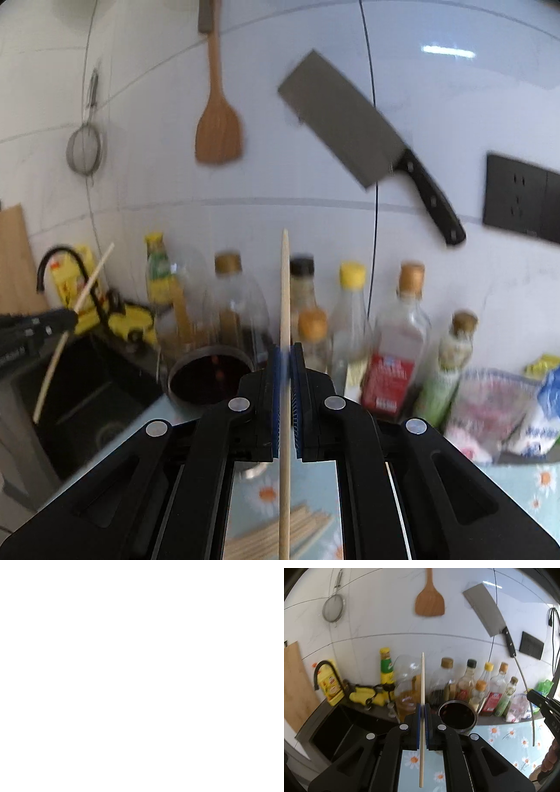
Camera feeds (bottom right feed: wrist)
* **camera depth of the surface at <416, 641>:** 36.1 cm
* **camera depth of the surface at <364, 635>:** 38.1 cm
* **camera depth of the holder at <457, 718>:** 29.2 cm
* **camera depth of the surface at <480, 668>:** 36.2 cm
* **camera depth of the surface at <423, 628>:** 33.0 cm
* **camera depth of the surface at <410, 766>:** 25.3 cm
